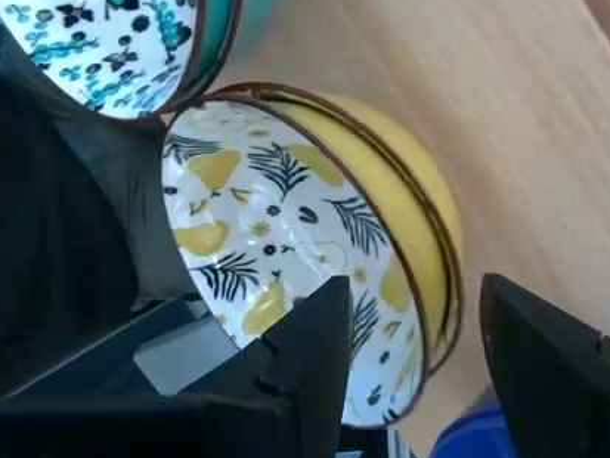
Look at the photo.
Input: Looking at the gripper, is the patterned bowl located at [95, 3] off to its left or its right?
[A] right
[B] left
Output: [B] left
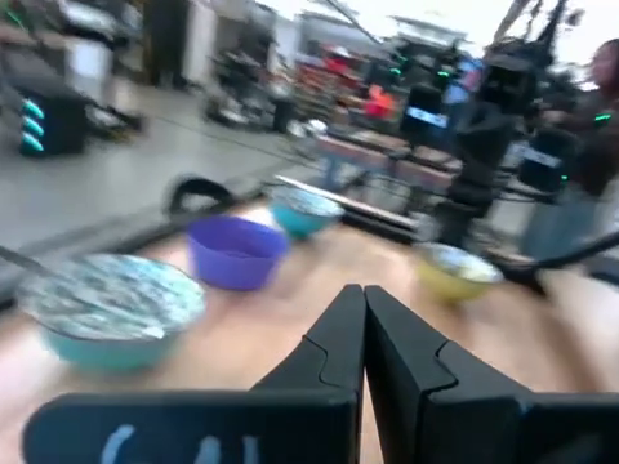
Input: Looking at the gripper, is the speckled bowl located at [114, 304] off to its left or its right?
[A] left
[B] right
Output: [A] left
